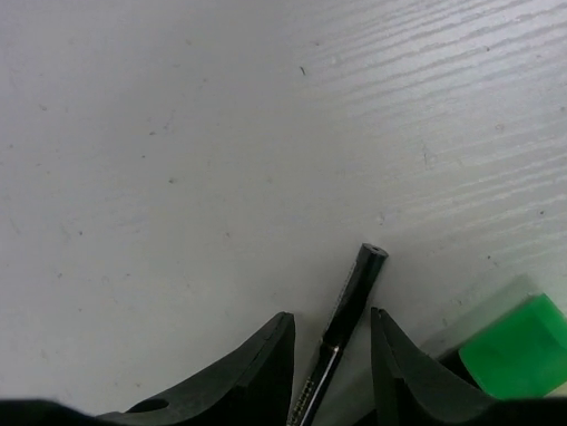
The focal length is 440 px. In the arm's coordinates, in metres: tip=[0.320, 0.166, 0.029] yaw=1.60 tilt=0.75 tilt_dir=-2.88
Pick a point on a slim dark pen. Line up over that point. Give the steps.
Slim dark pen: pixel (371, 257)
Going straight down, the gripper lands at: (334, 317)
Offset right in the picture ≈ 0.013 m
Offset up in the picture ≈ 0.021 m
Picture right, in the arm's axes = (cos(yaw), sin(yaw)) = (cos(1.60), sin(1.60)) = (-0.029, 1.000)
Picture up, in the arm's axes = (-sin(yaw), cos(yaw)) = (-1.000, -0.029)
Move = offset right · picture right + offset up · picture up = 0.013 · (-0.029, 1.000) + 0.021 · (-1.000, -0.029) = (-0.021, 0.012) m
New position = tip + move = (0.320, 0.166) + (-0.021, 0.012) = (0.299, 0.178) m
Distance to move = √((-0.021)² + 0.012²) = 0.024 m
Lined up before moving (within 0.02 m)? 0.024 ≥ 0.02, so no
